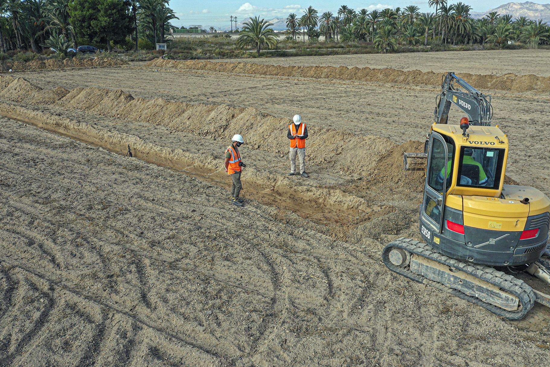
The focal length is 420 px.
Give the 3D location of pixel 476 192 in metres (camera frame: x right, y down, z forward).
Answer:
(3.15, 0.14, 6.58)

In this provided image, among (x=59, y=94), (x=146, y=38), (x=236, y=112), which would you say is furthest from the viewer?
(x=146, y=38)

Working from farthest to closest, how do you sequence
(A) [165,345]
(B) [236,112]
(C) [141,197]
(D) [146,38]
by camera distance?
(D) [146,38]
(B) [236,112]
(C) [141,197]
(A) [165,345]

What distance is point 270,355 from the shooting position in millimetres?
5578

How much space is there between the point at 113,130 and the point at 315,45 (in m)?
61.0

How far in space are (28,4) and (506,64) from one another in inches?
2253

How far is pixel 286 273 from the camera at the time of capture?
292 inches

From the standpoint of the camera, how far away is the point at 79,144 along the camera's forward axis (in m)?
15.8

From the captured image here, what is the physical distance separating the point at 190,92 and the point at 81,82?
394 inches

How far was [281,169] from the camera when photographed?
12.8 m

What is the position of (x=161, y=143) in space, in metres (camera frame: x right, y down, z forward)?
(-4.15, -1.46, 15.62)

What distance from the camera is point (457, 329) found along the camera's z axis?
6.06 metres

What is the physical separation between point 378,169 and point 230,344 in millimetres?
7782

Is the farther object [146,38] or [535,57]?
[146,38]

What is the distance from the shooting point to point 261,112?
17490 mm

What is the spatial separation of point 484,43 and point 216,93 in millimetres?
67335

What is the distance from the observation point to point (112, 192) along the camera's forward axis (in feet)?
36.8

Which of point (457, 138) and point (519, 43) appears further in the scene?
point (519, 43)

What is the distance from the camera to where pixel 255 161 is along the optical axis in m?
13.6

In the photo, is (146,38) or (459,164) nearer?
(459,164)

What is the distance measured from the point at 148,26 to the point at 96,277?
204ft

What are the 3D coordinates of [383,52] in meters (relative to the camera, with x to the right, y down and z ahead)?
(15.28, -18.43, 59.41)

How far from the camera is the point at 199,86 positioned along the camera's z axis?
28.8 metres
